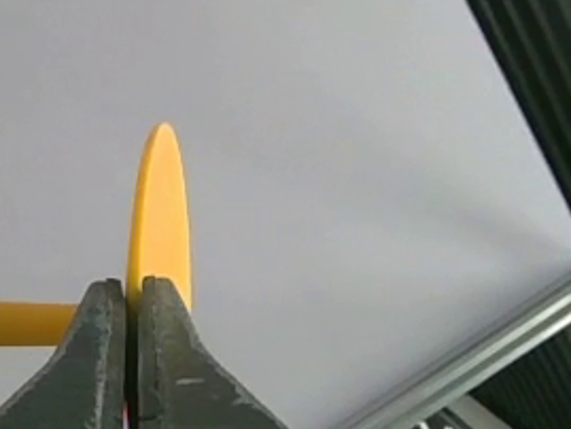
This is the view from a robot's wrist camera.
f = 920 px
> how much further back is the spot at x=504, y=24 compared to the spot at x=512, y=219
225.5 cm.
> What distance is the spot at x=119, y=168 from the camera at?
83.5 cm.
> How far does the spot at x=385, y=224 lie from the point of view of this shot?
93.0 cm.
